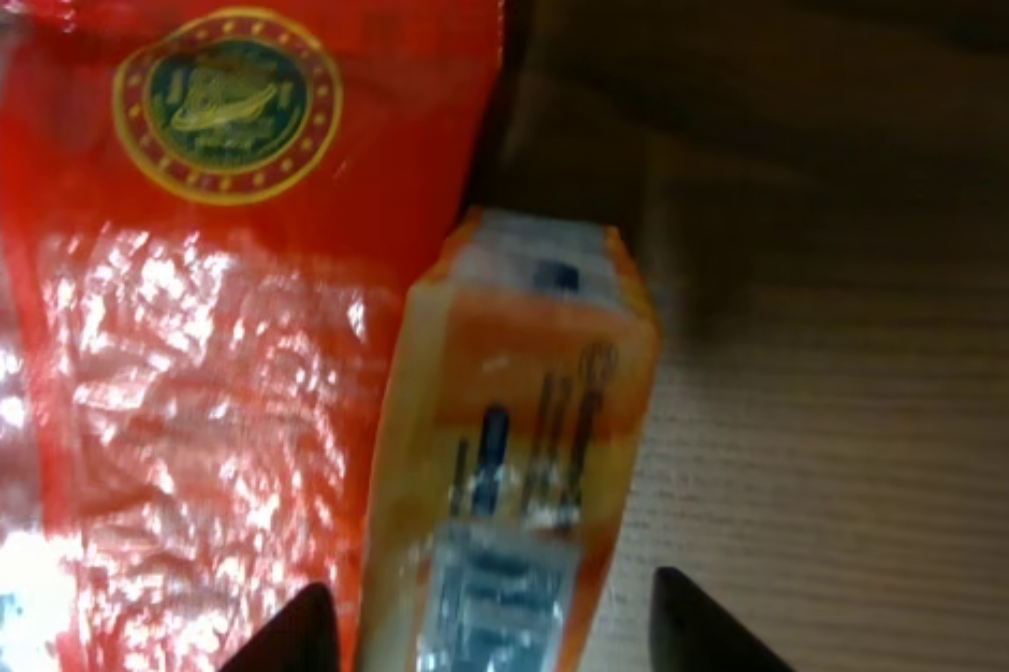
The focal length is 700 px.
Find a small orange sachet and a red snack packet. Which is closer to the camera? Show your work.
Small orange sachet: at (514, 494), depth: about 7.2 cm
Red snack packet: at (162, 363), depth: about 9.4 cm
Compare the depths: 7.2 < 9.4
Closer to the camera: small orange sachet
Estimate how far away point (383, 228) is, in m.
0.088
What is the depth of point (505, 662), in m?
0.080
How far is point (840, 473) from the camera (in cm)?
12.3
